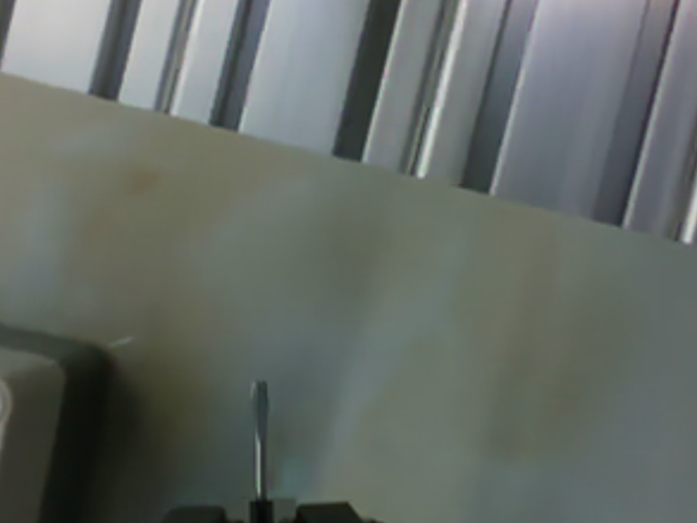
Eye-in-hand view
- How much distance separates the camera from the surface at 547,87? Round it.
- 33 centimeters.
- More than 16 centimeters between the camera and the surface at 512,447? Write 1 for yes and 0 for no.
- 1
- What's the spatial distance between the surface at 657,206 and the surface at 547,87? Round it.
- 5 centimeters.
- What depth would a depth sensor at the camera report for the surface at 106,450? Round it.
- 33 centimeters.
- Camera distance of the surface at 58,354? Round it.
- 30 centimeters.
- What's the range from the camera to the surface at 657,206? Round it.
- 33 centimeters.
